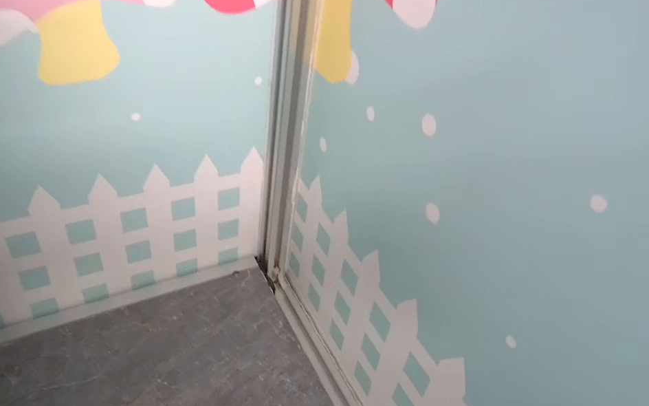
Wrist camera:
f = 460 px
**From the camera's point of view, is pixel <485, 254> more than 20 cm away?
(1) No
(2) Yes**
(2)

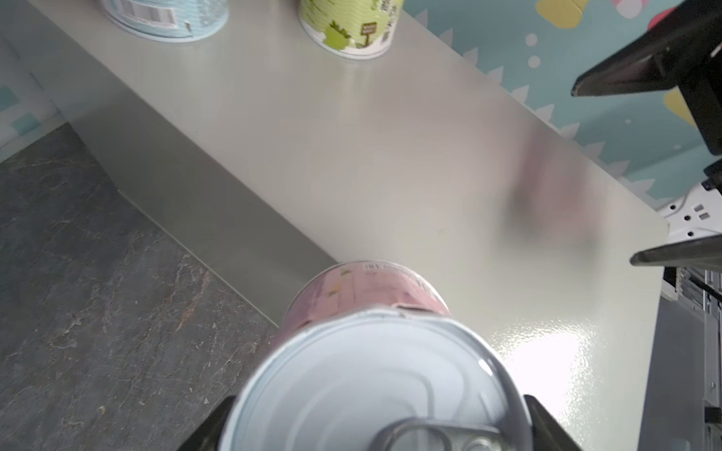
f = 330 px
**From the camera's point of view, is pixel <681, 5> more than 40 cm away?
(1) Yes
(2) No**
(2)

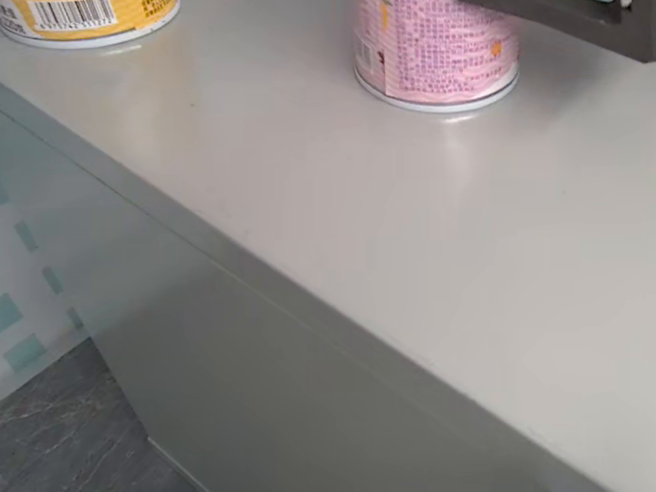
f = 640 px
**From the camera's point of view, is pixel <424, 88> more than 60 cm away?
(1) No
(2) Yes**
(1)

